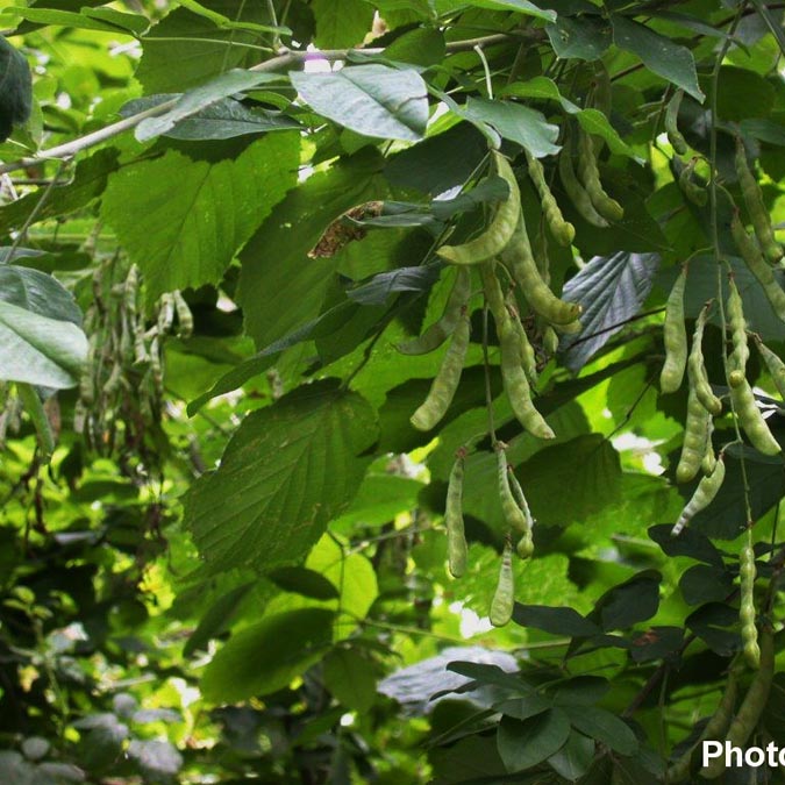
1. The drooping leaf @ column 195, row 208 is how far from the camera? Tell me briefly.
69.6 centimeters or so.
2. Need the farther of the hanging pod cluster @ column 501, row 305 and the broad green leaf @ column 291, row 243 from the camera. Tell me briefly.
The broad green leaf is deeper.
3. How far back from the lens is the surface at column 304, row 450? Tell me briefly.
I'd estimate 66.8 centimeters.
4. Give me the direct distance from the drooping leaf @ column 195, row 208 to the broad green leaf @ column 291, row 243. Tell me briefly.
4.5 centimeters or so.
